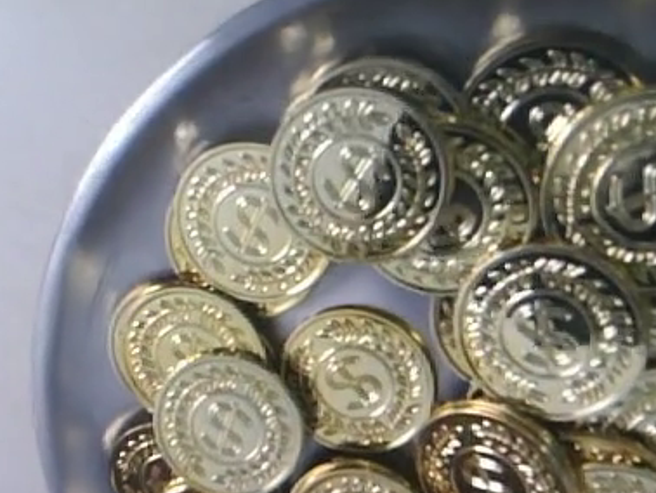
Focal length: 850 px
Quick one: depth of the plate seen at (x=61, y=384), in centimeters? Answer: 19.7
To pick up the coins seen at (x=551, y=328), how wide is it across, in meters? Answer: 0.030
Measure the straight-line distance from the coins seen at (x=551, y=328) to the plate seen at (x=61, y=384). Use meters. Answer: 0.107
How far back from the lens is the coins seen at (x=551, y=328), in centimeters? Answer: 15.6
